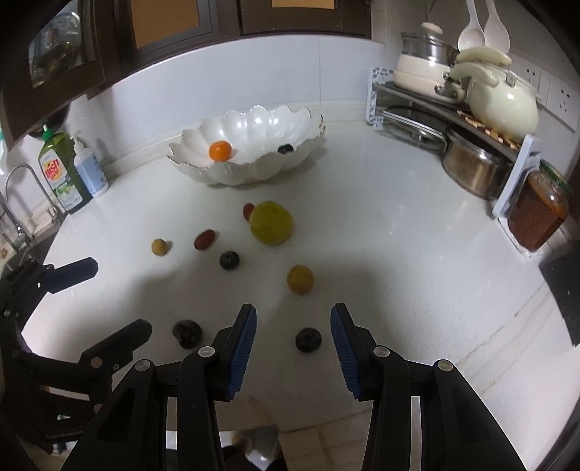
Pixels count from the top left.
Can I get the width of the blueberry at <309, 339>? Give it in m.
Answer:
0.022 m.
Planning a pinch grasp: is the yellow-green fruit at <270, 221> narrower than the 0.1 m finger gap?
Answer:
Yes.
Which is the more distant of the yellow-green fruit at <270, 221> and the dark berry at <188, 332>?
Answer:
The yellow-green fruit.
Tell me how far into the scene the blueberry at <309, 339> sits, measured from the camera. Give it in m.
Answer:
0.176 m.
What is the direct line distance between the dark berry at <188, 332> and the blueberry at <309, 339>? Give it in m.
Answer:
0.107 m.
